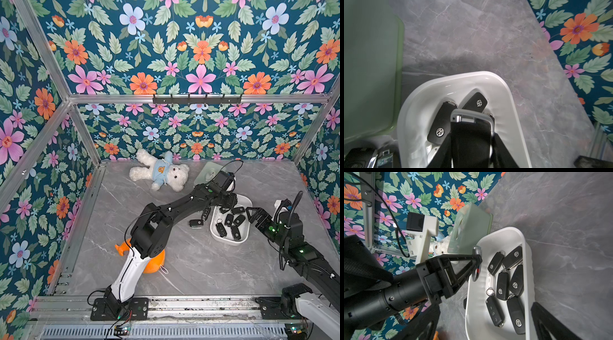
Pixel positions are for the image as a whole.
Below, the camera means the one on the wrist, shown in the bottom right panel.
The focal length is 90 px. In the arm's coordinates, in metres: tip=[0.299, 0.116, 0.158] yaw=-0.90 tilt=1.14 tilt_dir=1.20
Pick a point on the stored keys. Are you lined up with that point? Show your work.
Stored keys: at (502, 287)
Spot straight below the gripper: (522, 305)
Error right in the image ≈ -0.069 m
Error up in the image ≈ 0.035 m
Image right, in the arm's axes = (cos(yaw), sin(yaw)) = (cos(-0.90), sin(-0.90)) = (0.622, -0.783)
Image up, in the arm's axes = (-sin(yaw), cos(yaw)) = (0.783, 0.622)
Move = error right · image right + error up · image up = -0.069 · (0.622, -0.783) + 0.035 · (0.783, 0.622) = (-0.016, 0.076) m
Target = tip + move = (0.299, 0.116) + (-0.016, 0.076) = (0.283, 0.192) m
Distance to move = √((-0.016)² + 0.076²) = 0.078 m
Lined up (within 0.02 m)? 0.078 ≥ 0.02, so no
